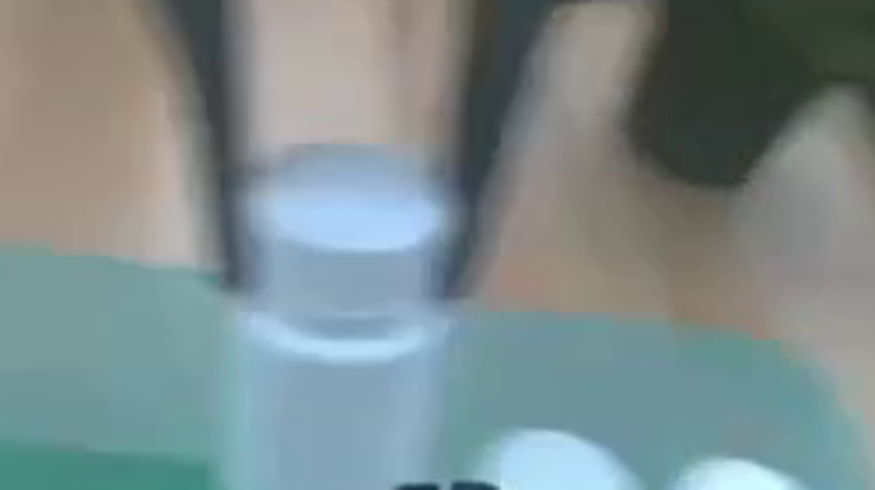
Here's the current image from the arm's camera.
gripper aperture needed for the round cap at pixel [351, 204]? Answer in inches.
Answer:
1.3 inches
